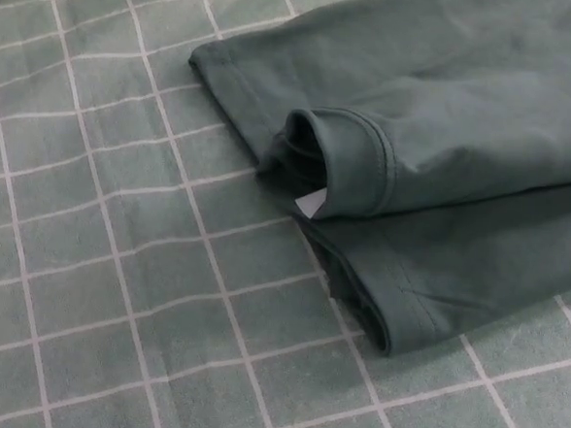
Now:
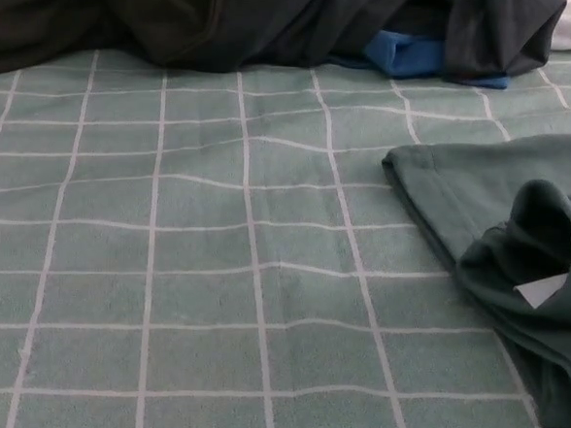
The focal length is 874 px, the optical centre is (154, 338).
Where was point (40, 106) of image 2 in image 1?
out of view
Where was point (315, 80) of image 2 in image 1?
out of view
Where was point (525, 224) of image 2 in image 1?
[296, 141]
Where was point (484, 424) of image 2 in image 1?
[292, 305]
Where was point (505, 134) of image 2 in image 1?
[289, 6]
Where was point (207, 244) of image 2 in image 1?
[56, 182]
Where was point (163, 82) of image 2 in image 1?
out of view
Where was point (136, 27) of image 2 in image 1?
out of view
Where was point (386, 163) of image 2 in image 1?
[192, 63]
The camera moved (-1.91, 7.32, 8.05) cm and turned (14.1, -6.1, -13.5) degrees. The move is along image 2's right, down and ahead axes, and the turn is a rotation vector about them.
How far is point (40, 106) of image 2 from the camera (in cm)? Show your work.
Match in image 1: out of view, so can't triangulate
Depth ≈ 53.7 cm
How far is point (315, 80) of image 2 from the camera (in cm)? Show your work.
Match in image 1: out of view, so can't triangulate
Depth ≈ 55.6 cm
